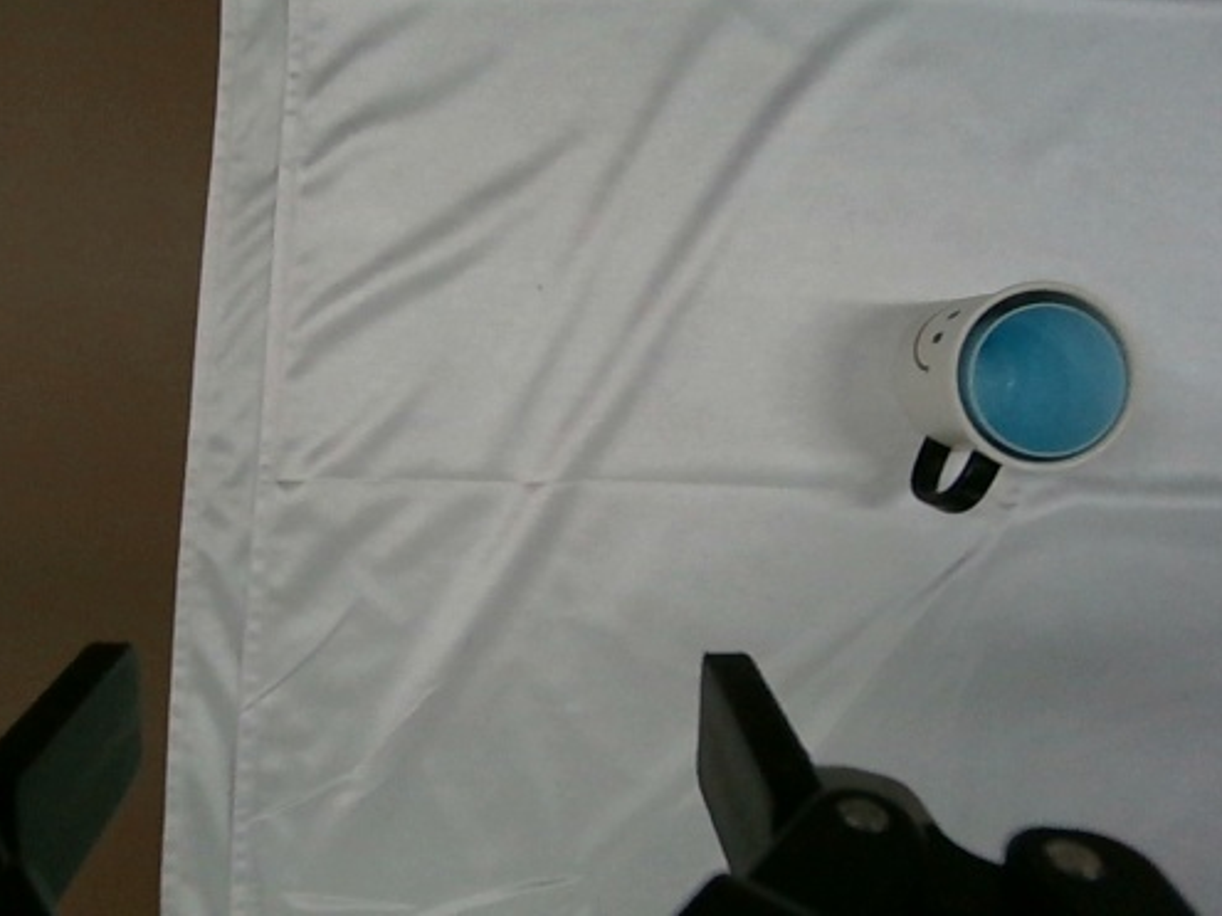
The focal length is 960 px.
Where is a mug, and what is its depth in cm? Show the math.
Location: (1013, 378)
Endpoints: (994, 295), (1031, 466)
Size in pixels = √((1031 - 994)² + (466 - 295)²) = 175 px
Actual size ≈ 8.5 cm
Distance = focal length · actual size / size in pixels = 960 · 8.5 / 175 = 46.6 cm
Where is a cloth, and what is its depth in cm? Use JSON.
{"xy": [591, 193], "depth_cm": 56.5}
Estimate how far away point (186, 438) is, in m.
0.570
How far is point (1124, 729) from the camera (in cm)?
54.3
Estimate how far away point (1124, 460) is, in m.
0.548
